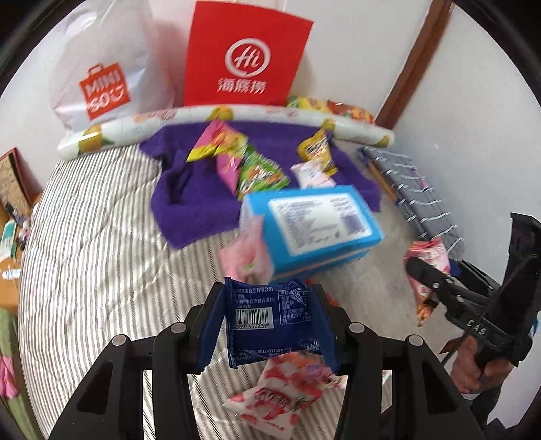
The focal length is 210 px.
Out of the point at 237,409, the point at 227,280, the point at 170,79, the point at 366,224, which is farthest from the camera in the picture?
the point at 170,79

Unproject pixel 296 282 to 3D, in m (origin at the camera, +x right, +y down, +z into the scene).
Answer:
(0.017, 0.027, 0.115)

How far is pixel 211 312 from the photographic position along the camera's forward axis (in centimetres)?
8.4

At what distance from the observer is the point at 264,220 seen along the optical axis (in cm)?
19.5

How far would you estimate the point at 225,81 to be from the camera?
0.32m

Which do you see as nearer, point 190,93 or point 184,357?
point 184,357

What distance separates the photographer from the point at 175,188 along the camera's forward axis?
24.7 centimetres

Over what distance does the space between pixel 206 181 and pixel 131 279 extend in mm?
167

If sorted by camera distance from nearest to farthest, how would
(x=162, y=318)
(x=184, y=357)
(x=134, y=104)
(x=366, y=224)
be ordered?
(x=184, y=357) < (x=162, y=318) < (x=366, y=224) < (x=134, y=104)

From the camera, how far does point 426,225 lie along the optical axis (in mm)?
320

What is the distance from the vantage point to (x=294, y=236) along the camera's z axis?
0.636ft

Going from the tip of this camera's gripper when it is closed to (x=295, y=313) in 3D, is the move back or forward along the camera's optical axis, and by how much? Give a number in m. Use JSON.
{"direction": "back", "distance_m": 0.025}

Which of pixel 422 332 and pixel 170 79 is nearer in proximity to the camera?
pixel 422 332

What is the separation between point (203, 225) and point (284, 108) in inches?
12.46

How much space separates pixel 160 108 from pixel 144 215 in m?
0.23

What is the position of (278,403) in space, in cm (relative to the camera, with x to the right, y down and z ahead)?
(1.1, 15.0, 14.1)

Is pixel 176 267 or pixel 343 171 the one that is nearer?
pixel 176 267

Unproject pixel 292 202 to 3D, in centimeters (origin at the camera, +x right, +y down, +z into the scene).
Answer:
(2.7, -3.5, 21.6)

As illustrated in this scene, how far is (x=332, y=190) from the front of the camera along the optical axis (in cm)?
24.7

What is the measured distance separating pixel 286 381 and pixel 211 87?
47.0 centimetres

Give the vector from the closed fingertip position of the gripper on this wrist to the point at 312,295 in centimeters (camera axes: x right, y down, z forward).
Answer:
(2.4, -0.4, -2.8)

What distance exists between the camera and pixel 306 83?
1.538 ft

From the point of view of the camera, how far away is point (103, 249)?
7.63 inches

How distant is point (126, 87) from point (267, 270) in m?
0.37

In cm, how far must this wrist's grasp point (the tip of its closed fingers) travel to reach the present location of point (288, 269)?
6.1

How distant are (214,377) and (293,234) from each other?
0.516 ft

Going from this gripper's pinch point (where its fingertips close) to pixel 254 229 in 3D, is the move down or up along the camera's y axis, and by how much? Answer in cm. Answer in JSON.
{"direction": "up", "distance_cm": 4.0}
